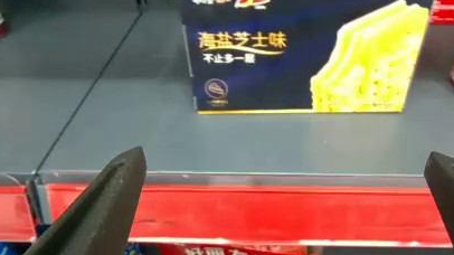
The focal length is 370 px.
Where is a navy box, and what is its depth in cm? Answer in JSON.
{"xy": [304, 44], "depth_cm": 25.2}
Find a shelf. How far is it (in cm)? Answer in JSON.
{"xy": [74, 116], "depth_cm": 29.1}
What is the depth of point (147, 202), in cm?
25.3
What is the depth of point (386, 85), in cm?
27.1
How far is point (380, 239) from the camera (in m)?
0.266
